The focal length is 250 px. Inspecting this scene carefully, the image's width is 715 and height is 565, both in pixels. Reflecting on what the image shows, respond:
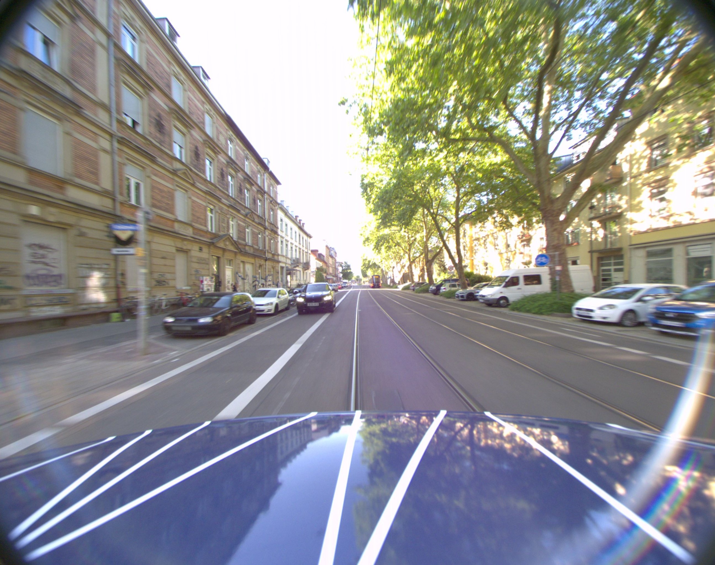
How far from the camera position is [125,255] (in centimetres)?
1051

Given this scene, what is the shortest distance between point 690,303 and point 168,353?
15080 millimetres

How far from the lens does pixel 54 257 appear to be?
9.00 m

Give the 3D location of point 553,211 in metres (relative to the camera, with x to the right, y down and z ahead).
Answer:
(9.64, -3.65, 12.45)

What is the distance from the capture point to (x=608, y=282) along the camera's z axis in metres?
21.6

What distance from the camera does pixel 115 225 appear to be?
35.4 feet

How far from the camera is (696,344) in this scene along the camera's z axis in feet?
23.4

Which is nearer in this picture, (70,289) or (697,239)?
(70,289)

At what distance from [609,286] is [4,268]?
32.9 meters

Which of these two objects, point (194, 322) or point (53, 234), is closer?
point (194, 322)

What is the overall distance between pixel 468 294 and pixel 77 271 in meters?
22.9

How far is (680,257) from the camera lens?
16584 mm

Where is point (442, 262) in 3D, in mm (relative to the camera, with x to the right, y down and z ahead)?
(18030, -4931, 54384)

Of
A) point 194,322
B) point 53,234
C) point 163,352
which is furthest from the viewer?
point 53,234

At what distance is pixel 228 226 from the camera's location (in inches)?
819

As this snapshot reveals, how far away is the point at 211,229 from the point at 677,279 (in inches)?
1272

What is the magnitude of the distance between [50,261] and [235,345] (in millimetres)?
7824

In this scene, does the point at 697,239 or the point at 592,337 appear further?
the point at 697,239

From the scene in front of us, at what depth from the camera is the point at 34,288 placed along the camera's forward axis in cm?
844

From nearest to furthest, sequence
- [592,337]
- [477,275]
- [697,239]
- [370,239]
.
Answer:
[592,337]
[697,239]
[477,275]
[370,239]

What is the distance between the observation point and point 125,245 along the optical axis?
35.1 ft

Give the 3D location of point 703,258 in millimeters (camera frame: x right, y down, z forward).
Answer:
(21266, -1684, 15523)

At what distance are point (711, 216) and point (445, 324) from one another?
19.3 meters
